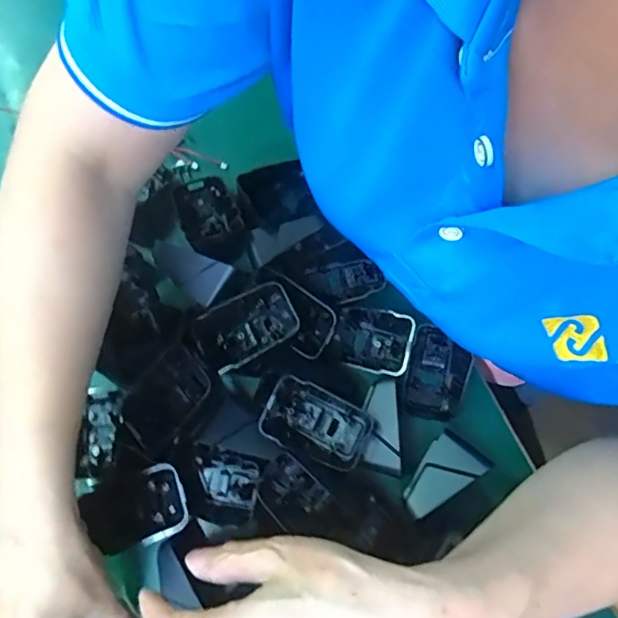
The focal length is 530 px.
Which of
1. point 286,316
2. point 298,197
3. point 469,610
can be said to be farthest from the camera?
point 298,197

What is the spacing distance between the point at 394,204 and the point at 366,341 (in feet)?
0.54

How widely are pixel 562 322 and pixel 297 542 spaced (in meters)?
0.16

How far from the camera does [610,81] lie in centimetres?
16.7

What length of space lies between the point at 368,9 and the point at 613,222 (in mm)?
121

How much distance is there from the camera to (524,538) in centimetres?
26.3

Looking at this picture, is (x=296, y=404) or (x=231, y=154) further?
(x=231, y=154)

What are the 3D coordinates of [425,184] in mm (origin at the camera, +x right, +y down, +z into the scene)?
(52, -56, 237)

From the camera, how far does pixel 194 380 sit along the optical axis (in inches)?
14.30

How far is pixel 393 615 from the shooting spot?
22.7 centimetres

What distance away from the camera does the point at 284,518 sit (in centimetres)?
35.6

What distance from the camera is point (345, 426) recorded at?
370 mm

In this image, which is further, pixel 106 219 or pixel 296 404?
pixel 296 404

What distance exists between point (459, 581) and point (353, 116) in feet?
0.70

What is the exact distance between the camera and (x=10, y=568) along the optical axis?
0.28 meters

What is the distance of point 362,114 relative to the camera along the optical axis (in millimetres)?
237

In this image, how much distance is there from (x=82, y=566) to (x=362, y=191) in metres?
0.25

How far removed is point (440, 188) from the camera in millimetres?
233

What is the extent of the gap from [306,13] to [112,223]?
0.16m

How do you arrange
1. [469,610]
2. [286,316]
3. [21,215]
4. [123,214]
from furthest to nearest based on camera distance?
[286,316] → [123,214] → [21,215] → [469,610]

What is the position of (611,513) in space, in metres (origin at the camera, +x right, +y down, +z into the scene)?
(0.150, 0.101, 0.262)

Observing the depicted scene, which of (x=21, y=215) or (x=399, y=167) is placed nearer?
(x=399, y=167)

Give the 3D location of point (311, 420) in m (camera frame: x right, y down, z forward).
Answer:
(0.002, 0.079, 0.374)
